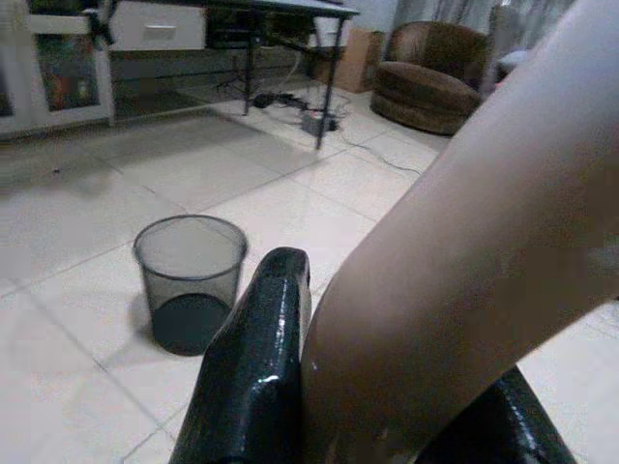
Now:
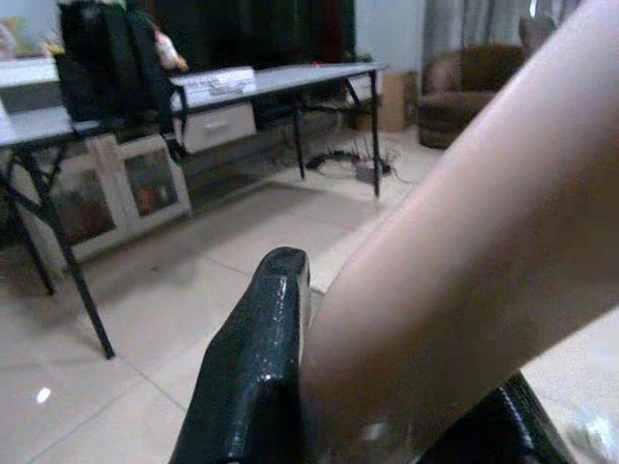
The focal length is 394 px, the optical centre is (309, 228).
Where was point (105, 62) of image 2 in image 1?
out of view
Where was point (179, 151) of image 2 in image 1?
[106, 36]
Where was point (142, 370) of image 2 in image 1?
[21, 280]
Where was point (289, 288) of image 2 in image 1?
on the gripper
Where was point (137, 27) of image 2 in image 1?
out of view
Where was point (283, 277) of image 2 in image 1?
on the gripper
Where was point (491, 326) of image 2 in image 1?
on the gripper
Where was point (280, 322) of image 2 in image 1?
on the gripper
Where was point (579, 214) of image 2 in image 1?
on the gripper
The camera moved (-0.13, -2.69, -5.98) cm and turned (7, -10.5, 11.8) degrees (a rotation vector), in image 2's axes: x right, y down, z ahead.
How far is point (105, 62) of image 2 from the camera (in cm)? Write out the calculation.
Same point in image 1: out of view, so can't triangulate
Estimated depth ≈ 92.4 cm
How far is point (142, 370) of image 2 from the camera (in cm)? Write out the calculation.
Same point in image 1: (21, 280)
Lens distortion: small
Corrected for the turn = (21, 280) rotated by (-7, 10.5, -11.8) degrees = (132, 369)
Disparity in x = 132 - 142 = -10 px
Pixels from centre = 132 - 309 = -177 px
Depth = (focal length * move right - pixels from centre * move ahead) / disparity = (394 * (-0.13) - (-177) * (-5.98)) / (-10) = (-51.22 - 1058.46) / (-10) = -1109.68 / (-10) = 111.0 cm
